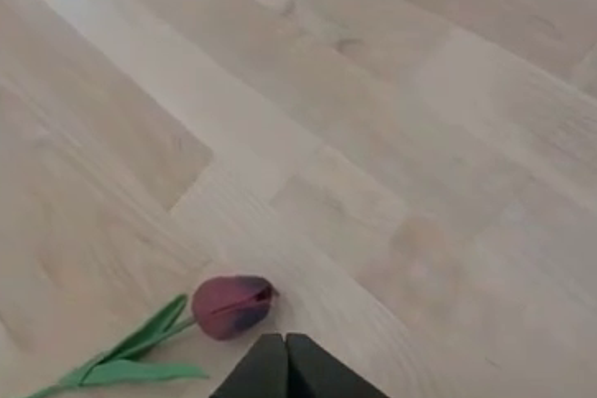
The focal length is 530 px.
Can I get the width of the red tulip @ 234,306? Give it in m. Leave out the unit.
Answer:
0.044
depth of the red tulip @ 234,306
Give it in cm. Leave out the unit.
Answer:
27.4
